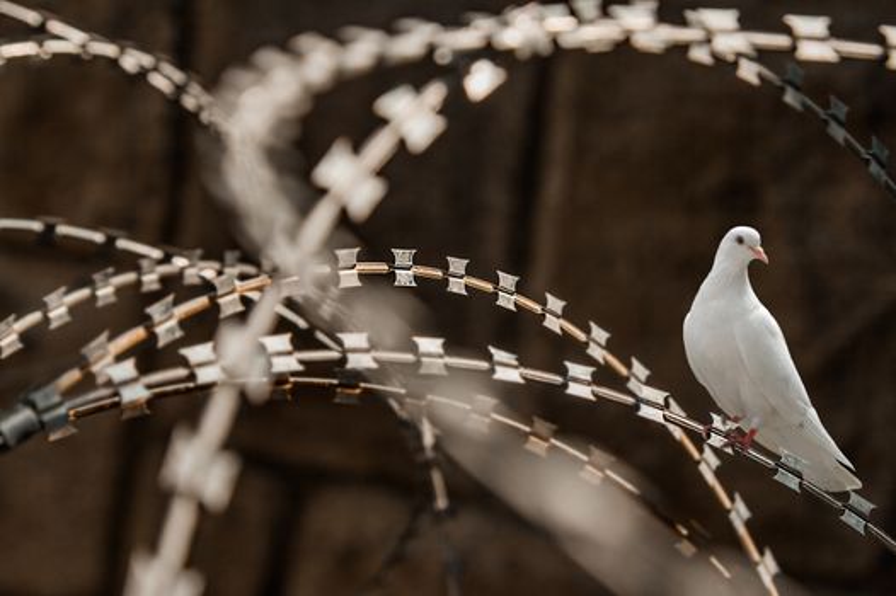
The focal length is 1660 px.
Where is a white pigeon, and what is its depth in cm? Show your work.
Position in the image: (757, 366)
Edges: (716, 251), (825, 489)
Apparent span = √((825 − 716)² + (489 − 251)²) = 262 px
Actual span ≈ 26.0 cm
Depth = focal length × actual span ÷ apparent span = 1660 × 26.0 ÷ 262 = 164.7 cm
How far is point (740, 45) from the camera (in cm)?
164.7
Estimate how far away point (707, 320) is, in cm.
164.9
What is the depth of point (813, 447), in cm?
163.3
